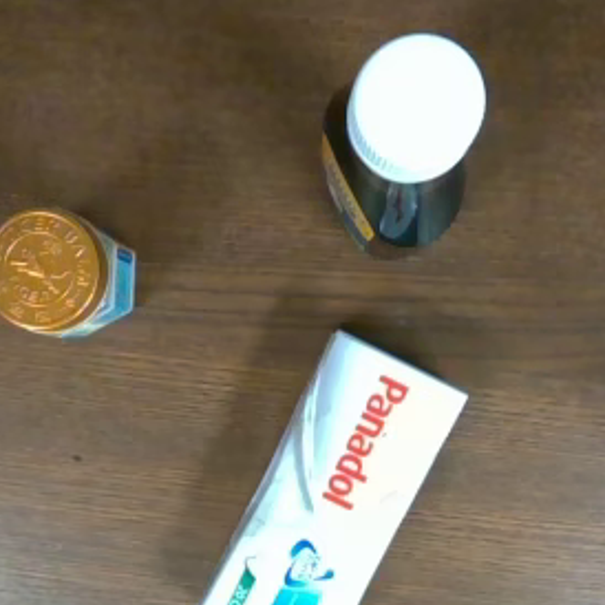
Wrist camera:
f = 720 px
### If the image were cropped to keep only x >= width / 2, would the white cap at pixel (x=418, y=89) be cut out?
no

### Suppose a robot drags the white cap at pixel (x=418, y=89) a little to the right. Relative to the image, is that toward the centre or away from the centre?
away from the centre

